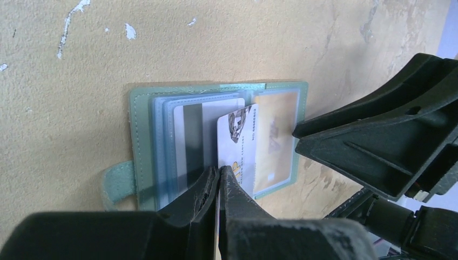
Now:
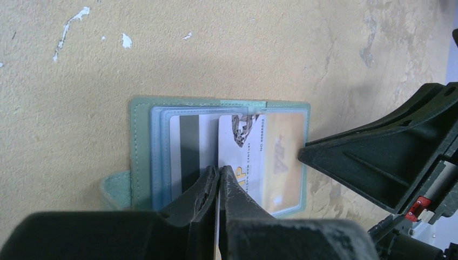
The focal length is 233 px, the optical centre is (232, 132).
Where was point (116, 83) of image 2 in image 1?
[122, 76]
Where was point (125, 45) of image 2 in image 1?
[129, 36]
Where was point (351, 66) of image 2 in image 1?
[351, 43]
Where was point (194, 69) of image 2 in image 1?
[199, 56]
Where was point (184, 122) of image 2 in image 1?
[190, 112]
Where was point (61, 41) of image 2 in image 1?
[63, 36]
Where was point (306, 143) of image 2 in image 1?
[301, 124]
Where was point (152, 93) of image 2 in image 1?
[158, 85]
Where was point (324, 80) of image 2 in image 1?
[324, 59]
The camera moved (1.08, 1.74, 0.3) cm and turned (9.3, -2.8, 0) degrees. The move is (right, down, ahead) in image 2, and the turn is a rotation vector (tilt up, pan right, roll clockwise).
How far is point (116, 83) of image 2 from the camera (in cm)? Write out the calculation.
Same point in image 1: (122, 76)
Lens distortion: small
Corrected for the turn = (122, 76) rotated by (-9.3, 2.8, 0) degrees = (138, 116)
Disparity in y = 116 - 83 = 33 px
Pixels from centre = 116 - 132 = -16 px
Depth = (focal length × move down - pixels from centre × move ahead) / disparity = (233 × 1.74 - (-16) × 0.3) / 33 = (405.42 - (-4.8)) / 33 = 410.22 / 33 = 12.4 cm
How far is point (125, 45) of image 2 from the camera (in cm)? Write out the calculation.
Same point in image 1: (129, 36)
Lens distortion: small
Corrected for the turn = (129, 36) rotated by (-9.3, 2.8, 0) degrees = (147, 79)
Disparity in y = 79 - 45 = 34 px
Pixels from centre = 79 - 132 = -53 px
Depth = (focal length × move down - pixels from centre × move ahead) / disparity = (233 × 1.74 - (-53) × 0.3) / 34 = (405.42 - (-15.9)) / 34 = 421.32 / 34 = 12.4 cm
